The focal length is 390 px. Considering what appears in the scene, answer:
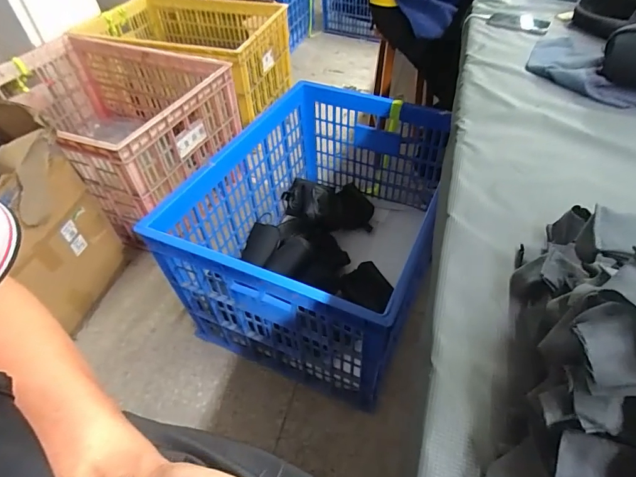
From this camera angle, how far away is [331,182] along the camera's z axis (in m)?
1.809

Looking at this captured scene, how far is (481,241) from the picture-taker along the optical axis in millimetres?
478

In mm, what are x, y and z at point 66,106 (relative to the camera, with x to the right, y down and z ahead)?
(-1292, -681, 2096)

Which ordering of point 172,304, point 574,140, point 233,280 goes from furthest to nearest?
point 172,304
point 233,280
point 574,140

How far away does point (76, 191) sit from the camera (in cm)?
125.2

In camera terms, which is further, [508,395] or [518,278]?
[518,278]

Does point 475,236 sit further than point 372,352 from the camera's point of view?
No

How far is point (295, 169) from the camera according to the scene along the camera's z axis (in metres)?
1.680

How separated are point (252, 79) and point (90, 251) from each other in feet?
3.954

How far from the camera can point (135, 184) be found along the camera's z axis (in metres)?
1.372

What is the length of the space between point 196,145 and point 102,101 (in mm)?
1048

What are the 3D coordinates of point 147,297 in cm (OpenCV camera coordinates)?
(-63.2, 22.1, 149.4)

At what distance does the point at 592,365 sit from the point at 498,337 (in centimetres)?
15.2

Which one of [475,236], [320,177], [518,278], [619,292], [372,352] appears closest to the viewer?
[619,292]

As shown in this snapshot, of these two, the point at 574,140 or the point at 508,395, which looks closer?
the point at 508,395

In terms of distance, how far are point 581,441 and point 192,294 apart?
40.08 inches

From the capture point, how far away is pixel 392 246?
1613 mm

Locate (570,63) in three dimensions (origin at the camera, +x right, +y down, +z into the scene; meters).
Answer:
(0.549, -0.381, 0.812)

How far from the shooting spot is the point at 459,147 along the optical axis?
62.0 centimetres

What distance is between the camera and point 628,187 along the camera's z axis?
0.544m

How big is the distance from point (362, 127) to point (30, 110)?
3.529 ft

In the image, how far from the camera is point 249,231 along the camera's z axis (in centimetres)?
144.2

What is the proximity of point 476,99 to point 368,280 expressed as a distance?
0.717 metres
